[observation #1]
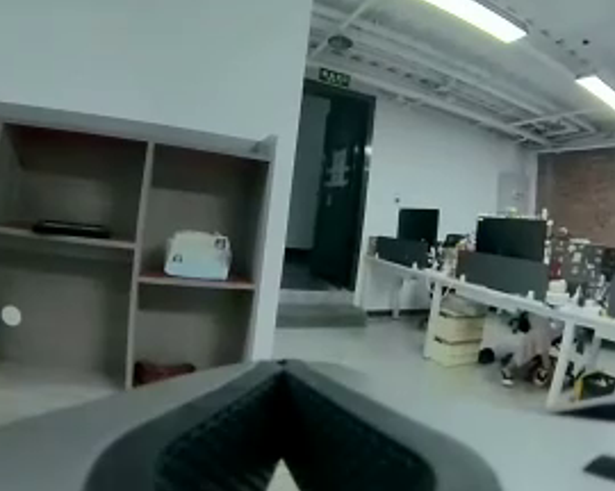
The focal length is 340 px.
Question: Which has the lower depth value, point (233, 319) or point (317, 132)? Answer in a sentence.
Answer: Point (233, 319) is in front.

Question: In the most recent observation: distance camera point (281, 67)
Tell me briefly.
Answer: 78 centimeters or so.

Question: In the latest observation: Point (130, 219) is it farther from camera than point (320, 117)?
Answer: Nope.

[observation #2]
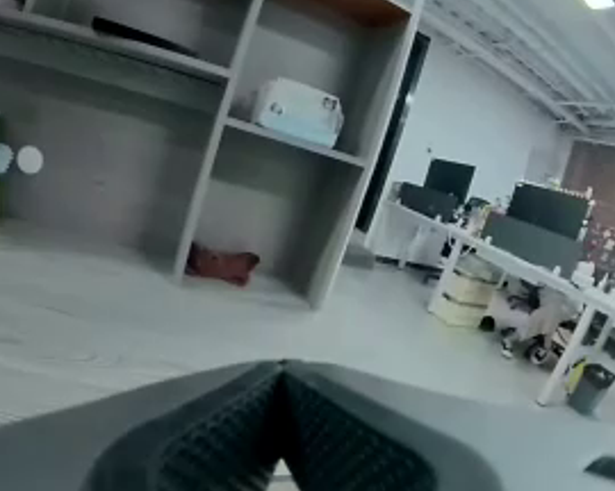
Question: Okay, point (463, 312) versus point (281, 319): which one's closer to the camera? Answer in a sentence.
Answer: Point (281, 319) is closest.

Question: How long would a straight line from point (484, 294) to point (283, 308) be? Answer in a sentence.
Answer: They're about 271 centimeters apart.

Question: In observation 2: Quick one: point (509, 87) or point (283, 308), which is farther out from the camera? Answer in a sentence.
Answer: Point (509, 87) is further.

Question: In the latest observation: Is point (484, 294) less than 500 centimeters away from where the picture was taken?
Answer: Yep.

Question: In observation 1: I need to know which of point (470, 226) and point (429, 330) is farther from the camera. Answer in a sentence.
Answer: Point (470, 226) is the farther one.

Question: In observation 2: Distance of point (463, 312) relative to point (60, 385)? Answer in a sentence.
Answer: It comes to 297 centimeters.

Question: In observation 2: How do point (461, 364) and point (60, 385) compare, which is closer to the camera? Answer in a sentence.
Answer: Point (60, 385) is the nearer one.

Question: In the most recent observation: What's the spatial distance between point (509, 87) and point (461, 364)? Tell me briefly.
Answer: Roughly 352 centimeters.

